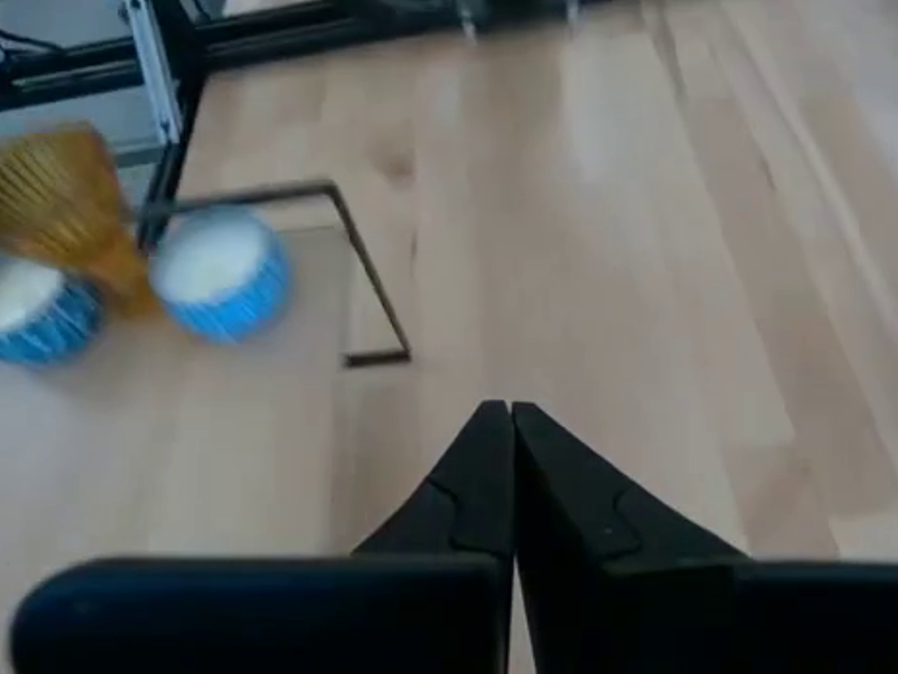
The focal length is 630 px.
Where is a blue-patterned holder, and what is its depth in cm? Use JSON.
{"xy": [236, 313], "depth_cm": 29.2}
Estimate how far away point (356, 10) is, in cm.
64.9
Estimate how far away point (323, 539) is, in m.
0.255
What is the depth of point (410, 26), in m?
0.664
